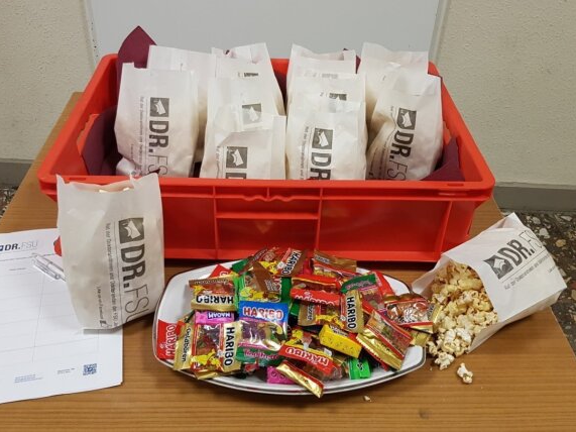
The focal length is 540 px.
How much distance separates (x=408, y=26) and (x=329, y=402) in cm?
104

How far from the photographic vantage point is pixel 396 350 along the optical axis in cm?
54

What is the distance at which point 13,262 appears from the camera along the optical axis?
0.69m

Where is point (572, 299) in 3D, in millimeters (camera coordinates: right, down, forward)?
(729, 213, 1379)

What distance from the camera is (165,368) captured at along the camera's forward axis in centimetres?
56

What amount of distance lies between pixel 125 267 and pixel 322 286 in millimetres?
206

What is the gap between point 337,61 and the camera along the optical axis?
2.74 feet

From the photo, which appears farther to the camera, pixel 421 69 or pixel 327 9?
pixel 327 9

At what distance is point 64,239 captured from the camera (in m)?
0.52

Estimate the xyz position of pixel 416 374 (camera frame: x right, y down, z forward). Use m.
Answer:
(0.14, 0.17, 0.57)

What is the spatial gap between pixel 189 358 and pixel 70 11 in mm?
1107

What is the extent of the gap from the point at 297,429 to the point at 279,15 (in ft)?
3.42

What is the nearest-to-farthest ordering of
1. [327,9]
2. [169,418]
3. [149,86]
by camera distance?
[169,418] < [149,86] < [327,9]

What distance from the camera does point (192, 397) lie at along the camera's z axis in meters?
0.54

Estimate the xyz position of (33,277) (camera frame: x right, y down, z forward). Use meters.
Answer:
(-0.32, 0.08, 0.67)

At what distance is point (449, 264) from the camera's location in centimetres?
63

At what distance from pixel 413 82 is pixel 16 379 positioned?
62 cm

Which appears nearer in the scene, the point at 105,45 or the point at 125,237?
the point at 125,237

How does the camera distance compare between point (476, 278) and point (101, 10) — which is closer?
point (476, 278)

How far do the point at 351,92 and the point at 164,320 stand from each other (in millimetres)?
406

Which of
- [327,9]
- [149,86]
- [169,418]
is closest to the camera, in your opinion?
[169,418]

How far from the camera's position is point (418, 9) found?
1287mm

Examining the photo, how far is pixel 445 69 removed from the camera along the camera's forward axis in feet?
4.55
